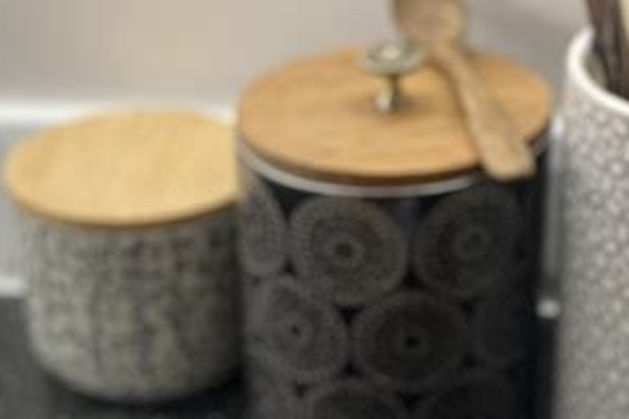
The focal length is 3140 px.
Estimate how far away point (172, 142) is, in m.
1.182
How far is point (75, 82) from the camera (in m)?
1.254
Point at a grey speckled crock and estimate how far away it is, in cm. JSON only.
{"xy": [133, 304], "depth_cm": 115.1}
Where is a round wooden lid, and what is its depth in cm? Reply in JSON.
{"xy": [366, 137], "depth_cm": 107.7}
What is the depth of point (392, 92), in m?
1.093
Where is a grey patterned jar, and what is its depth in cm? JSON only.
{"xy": [384, 268], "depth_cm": 107.2}
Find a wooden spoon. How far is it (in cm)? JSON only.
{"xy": [448, 54], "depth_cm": 111.4}
